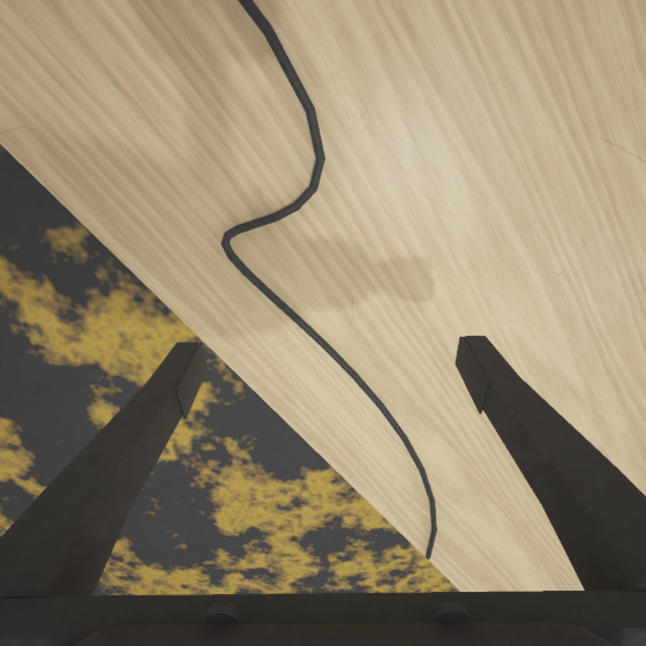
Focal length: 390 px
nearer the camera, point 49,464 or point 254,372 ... Point 254,372.
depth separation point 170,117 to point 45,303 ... 4.0 cm.
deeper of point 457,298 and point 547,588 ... Point 547,588.
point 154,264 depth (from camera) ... 16.9 cm.
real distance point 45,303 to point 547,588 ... 38.2 cm.
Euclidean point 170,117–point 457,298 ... 13.6 cm.
